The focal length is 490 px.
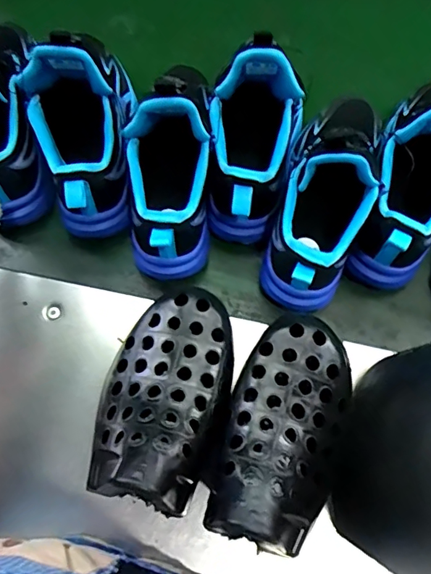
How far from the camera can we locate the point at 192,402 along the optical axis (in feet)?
0.993

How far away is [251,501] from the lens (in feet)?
0.850

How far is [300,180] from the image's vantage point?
429mm

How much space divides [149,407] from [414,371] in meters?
0.189

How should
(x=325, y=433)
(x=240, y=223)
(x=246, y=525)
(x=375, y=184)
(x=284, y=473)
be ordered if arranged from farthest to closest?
(x=240, y=223), (x=375, y=184), (x=325, y=433), (x=284, y=473), (x=246, y=525)

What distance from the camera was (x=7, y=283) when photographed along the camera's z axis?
47.0 cm

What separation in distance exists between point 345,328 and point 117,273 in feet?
0.784

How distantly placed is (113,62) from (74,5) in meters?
0.388

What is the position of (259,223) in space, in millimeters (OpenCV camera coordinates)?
(43, -61, 483)

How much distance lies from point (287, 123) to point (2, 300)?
1.029ft

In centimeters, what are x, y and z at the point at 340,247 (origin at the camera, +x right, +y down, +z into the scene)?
(10.8, -3.3, 42.4)

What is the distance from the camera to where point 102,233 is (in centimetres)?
49.4

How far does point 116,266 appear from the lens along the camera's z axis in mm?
505

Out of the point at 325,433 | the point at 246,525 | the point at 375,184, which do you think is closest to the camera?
the point at 246,525

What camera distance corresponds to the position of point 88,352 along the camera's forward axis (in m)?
0.457

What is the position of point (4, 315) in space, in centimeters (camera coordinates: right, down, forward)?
(-19.8, 2.8, 45.6)

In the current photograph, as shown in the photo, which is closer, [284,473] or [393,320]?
[284,473]

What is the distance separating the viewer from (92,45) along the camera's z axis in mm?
515

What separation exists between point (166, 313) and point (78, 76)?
27.1cm

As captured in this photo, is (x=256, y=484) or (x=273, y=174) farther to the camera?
(x=273, y=174)

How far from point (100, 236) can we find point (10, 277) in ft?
0.313

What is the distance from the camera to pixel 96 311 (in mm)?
467
